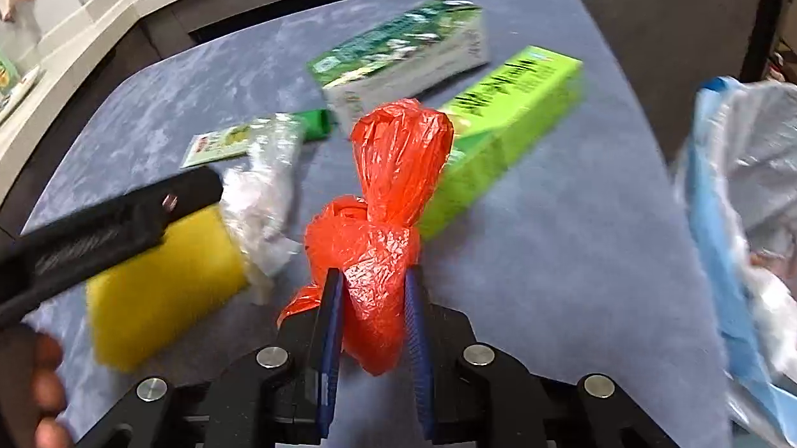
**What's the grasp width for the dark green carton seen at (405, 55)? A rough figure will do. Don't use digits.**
Five centimetres.

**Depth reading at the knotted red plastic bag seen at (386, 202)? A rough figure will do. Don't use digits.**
Fourteen centimetres.

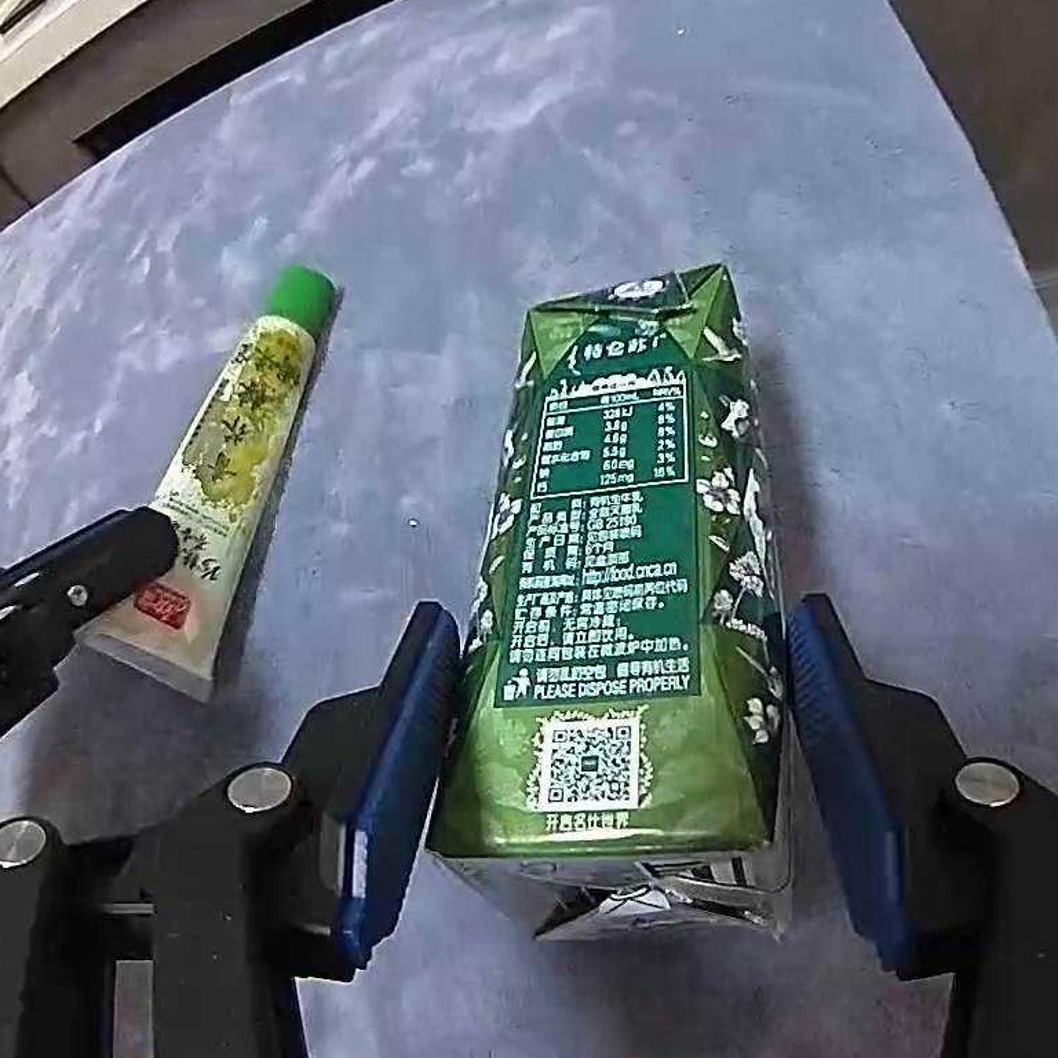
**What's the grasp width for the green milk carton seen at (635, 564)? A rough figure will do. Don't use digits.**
Five centimetres.

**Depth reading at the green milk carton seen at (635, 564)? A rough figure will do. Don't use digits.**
Twelve centimetres.

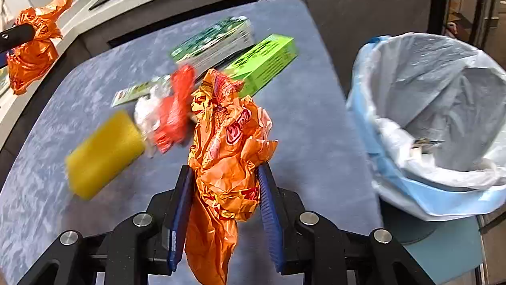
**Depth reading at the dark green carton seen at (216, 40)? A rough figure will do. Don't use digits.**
Thirty-four centimetres.

